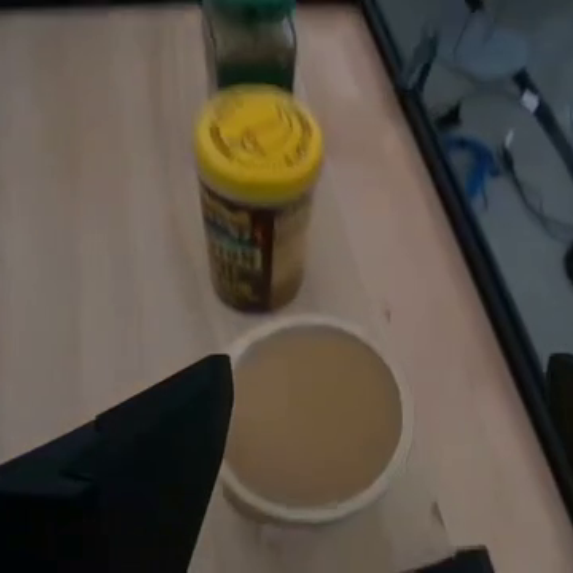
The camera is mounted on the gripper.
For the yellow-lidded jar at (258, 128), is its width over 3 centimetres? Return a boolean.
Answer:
True
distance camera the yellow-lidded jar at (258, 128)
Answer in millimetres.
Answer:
Roughly 196 millimetres.
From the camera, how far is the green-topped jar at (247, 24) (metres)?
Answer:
Roughly 0.245 metres.
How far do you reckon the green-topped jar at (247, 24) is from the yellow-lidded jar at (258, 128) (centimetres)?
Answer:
Roughly 8.2 centimetres.
